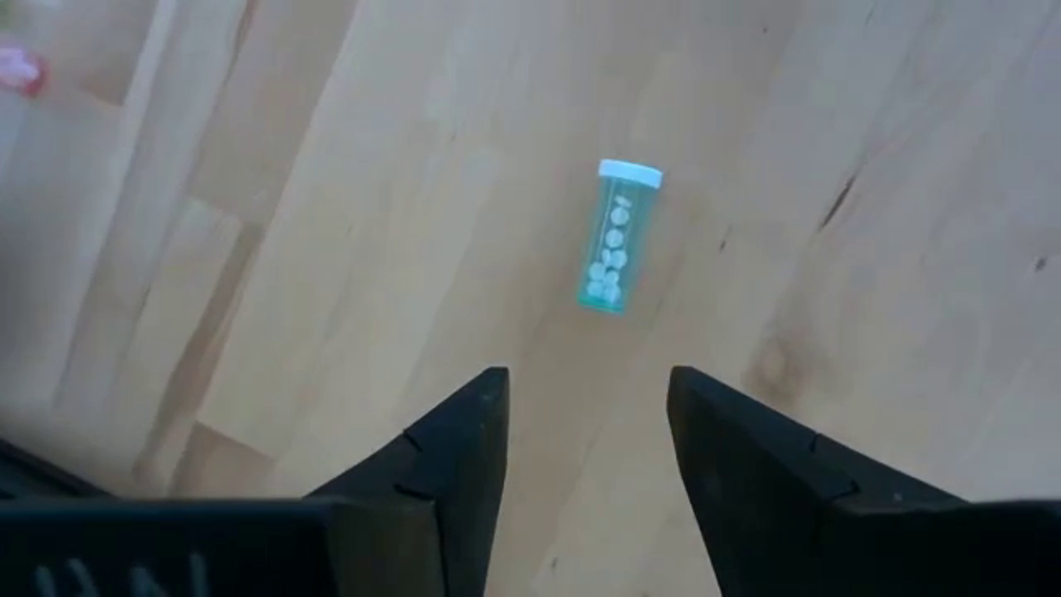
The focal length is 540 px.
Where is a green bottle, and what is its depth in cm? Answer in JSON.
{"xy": [612, 236], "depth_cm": 23.1}
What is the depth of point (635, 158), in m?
0.244
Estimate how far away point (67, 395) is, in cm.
27.8
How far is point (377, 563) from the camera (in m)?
0.042
